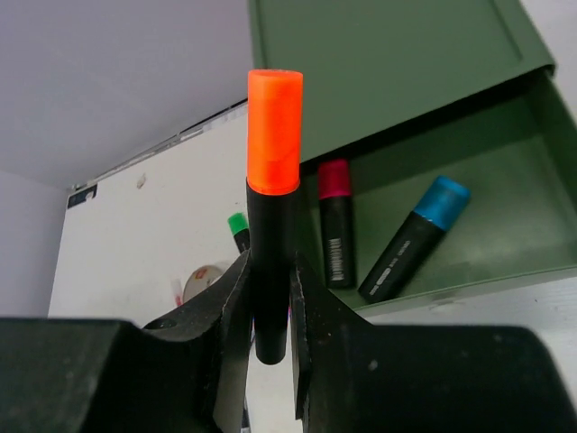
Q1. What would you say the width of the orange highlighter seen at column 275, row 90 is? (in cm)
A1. 1.4 cm

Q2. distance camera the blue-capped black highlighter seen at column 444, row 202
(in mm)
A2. 246 mm

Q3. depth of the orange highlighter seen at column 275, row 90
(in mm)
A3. 86 mm

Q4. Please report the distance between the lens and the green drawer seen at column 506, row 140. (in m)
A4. 0.250 m

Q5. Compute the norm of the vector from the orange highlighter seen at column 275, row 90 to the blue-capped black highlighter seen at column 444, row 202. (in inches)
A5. 7.7 in

